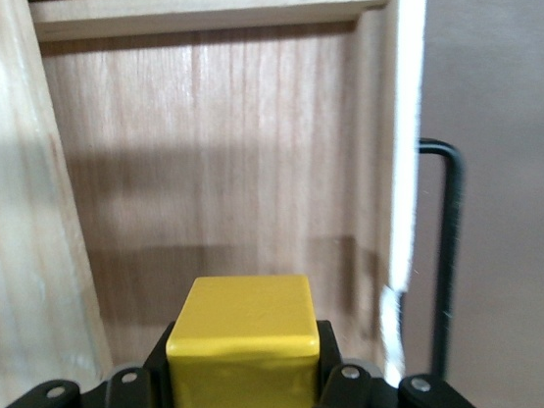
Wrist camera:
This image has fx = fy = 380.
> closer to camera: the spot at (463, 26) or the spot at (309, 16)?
the spot at (309, 16)
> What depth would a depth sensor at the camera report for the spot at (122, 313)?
about 25.0 cm
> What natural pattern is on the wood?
Grain
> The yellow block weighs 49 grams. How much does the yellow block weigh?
The yellow block weighs 49 grams.
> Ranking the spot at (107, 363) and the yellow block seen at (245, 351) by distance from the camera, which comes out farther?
the spot at (107, 363)
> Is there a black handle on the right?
Yes, a black one.
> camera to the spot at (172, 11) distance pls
about 16.9 cm
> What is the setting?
It is a close-up view into an open, light wooden drawer or box.
